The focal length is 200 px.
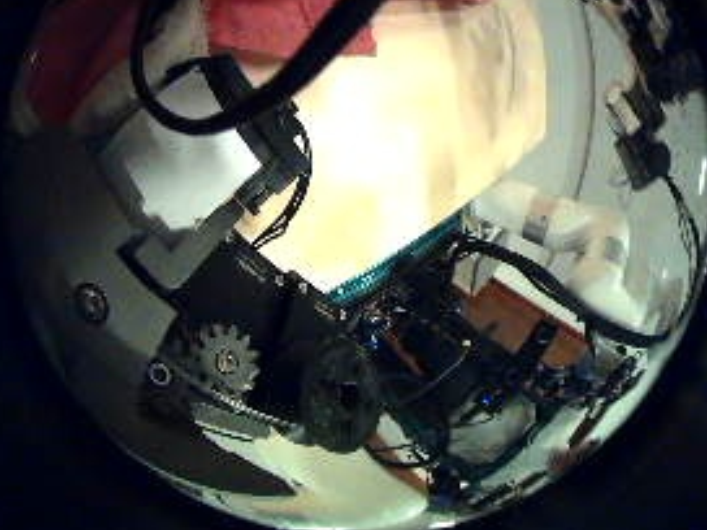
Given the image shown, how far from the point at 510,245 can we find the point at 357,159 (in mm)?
1512

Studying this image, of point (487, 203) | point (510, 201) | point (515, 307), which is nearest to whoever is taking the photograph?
point (510, 201)

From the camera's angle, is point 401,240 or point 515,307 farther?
point 515,307

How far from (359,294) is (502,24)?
516mm

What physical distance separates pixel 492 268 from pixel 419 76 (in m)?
1.490

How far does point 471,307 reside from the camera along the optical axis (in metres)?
1.459

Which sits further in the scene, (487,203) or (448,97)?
(487,203)

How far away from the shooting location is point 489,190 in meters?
0.297

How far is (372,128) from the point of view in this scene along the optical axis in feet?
0.428

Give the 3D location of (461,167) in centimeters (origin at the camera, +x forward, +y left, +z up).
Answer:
(21.3, -14.4, 11.5)

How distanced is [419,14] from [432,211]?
0.737ft

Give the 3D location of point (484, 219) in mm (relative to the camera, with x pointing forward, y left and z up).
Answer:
(338, -257, 68)

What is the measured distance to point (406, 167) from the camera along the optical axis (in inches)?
6.75

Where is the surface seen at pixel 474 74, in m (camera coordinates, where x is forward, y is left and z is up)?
(0.131, -0.153, 0.209)

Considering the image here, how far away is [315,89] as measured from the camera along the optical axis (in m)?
0.093

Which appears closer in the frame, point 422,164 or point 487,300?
point 422,164

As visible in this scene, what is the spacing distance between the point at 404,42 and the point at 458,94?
9.6cm

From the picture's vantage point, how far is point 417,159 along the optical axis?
0.172m

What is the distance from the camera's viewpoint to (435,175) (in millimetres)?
198

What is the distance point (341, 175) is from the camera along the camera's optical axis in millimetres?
147

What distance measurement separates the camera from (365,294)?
14.12 inches

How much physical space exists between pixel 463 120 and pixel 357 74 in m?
0.155

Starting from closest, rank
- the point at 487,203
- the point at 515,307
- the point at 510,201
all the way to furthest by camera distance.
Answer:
the point at 510,201
the point at 487,203
the point at 515,307
